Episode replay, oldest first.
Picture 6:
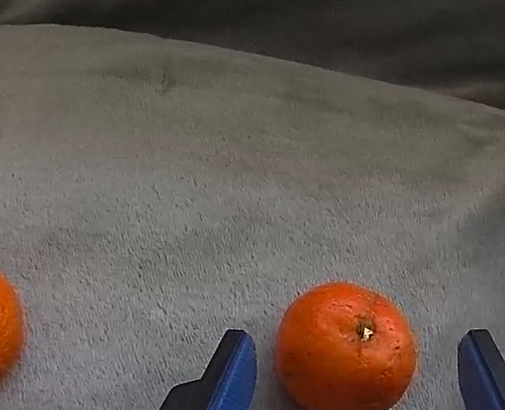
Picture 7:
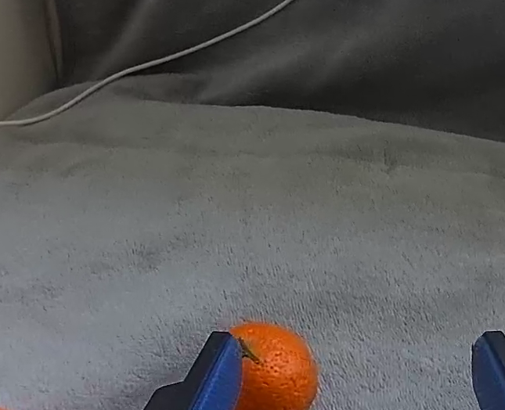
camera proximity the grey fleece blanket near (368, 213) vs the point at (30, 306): the point at (30, 306)
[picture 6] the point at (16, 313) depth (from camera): 4.8 inches
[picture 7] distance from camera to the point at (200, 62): 11.7 inches
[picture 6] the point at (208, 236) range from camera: 6.6 inches
